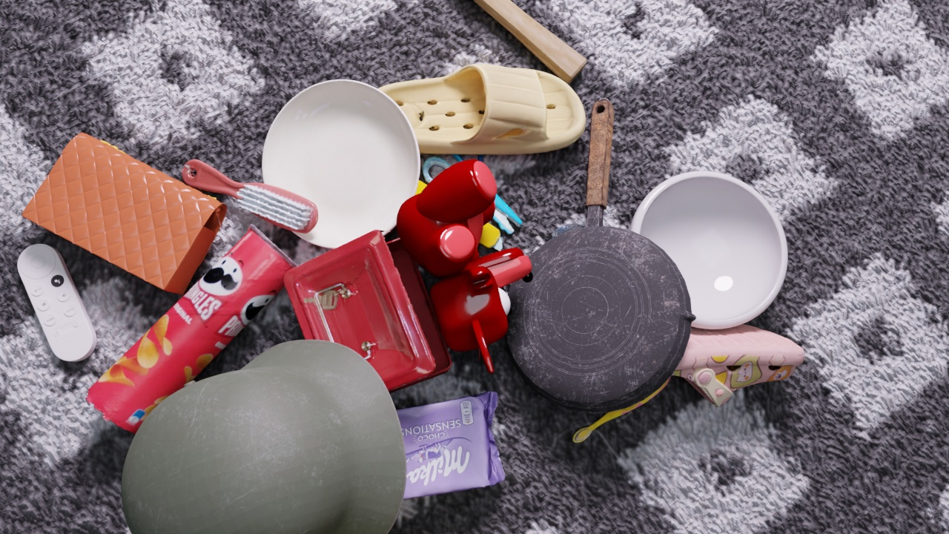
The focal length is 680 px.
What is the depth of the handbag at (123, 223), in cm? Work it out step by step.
Edge pixels: (48, 172), (206, 254)
Physical size across the line of sight ≈ 19.0 cm
Size in pixels = sqrt((206 - 48)^2 + (254 - 172)^2) = 178 px
Depth = focal length * physical size / size in pixels = 680 * 19.0 / 178 = 72.6 cm
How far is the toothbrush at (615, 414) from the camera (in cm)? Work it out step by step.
Edge pixels: (572, 440), (668, 382)
Physical size across the line of sight ≈ 12.4 cm
Size in pixels = sqrt((668 - 572)^2 + (440 - 382)^2) = 112 px
Depth = focal length * physical size / size in pixels = 680 * 12.4 / 112 = 75.3 cm
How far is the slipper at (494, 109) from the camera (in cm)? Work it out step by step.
Edge pixels: (387, 95), (578, 96)
Physical size across the line of sight ≈ 21.7 cm
Size in pixels = sqrt((578 - 387)^2 + (96 - 95)^2) = 191 px
Depth = focal length * physical size / size in pixels = 680 * 21.7 / 191 = 77.3 cm
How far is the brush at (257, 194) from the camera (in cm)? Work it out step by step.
Edge pixels: (182, 168), (317, 222)
Physical size across the line of sight ≈ 15.8 cm
Size in pixels = sqrt((317 - 182)^2 + (222 - 168)^2) = 145 px
Depth = focal length * physical size / size in pixels = 680 * 15.8 / 145 = 74.1 cm
